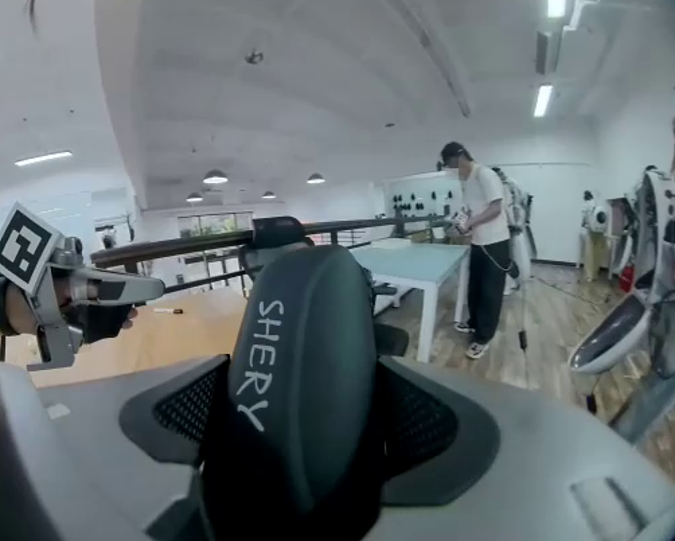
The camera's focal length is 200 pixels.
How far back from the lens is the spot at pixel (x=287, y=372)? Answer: Looks like 73 millimeters.
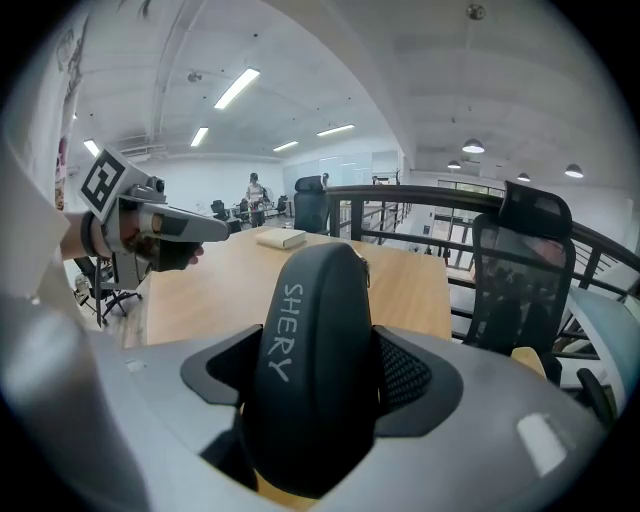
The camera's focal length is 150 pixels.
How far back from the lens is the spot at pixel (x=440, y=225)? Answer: Looks like 4470 millimeters.
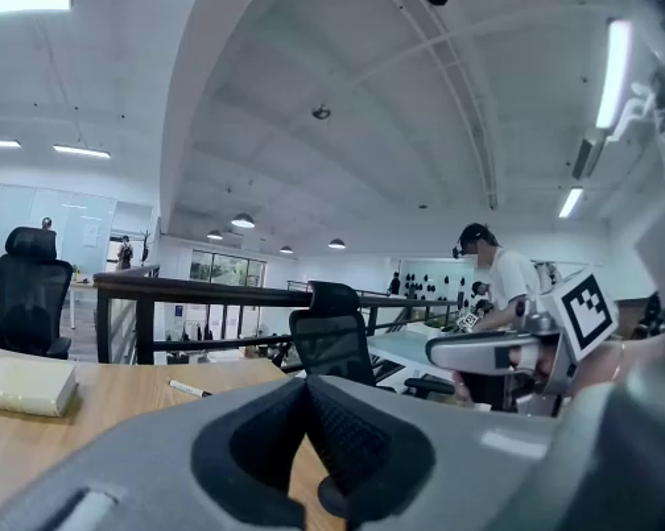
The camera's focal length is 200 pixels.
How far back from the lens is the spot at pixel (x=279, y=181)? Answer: Looks like 4012 millimeters.
